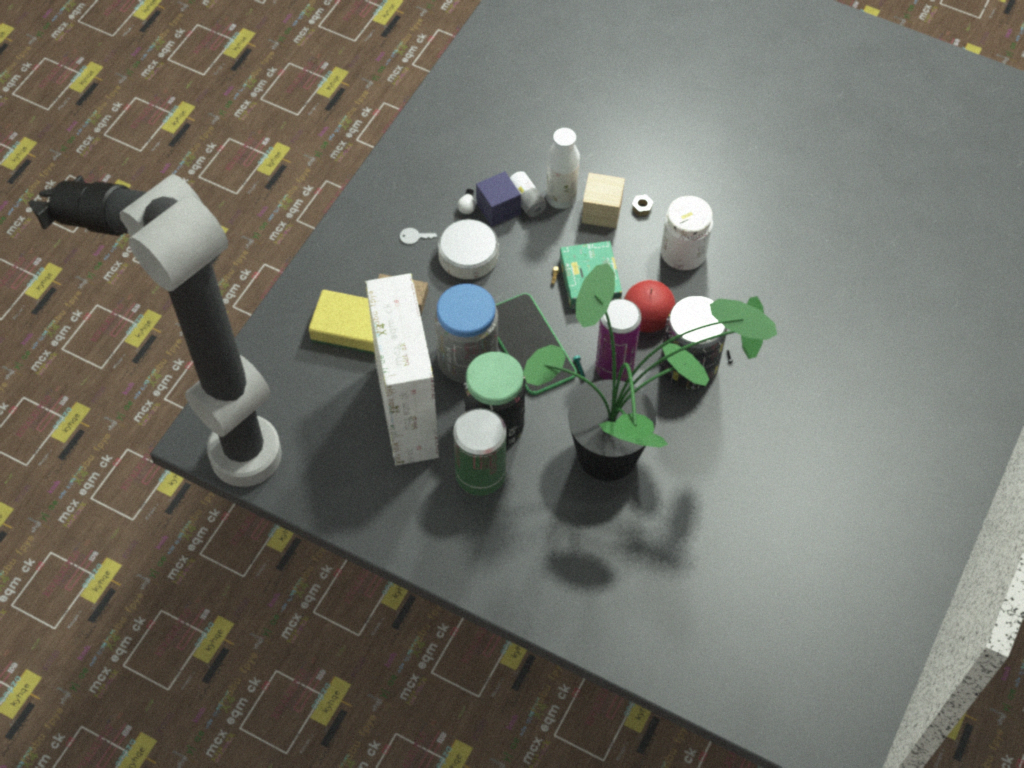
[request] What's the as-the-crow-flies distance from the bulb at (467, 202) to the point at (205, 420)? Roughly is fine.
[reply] 2 feet
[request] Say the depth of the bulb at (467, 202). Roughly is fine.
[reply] 7 feet
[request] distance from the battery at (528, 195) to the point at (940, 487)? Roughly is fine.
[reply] 2 feet
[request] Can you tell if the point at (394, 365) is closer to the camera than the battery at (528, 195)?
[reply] yes
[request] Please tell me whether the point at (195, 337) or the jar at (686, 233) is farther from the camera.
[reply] the jar at (686, 233)
